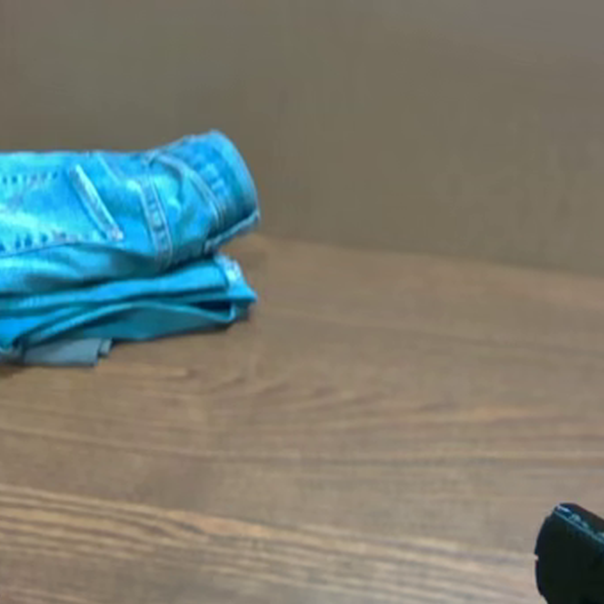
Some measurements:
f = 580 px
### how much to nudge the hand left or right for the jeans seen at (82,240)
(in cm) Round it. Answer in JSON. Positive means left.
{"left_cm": 13}

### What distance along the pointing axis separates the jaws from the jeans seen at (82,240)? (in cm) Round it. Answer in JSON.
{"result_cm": 30}

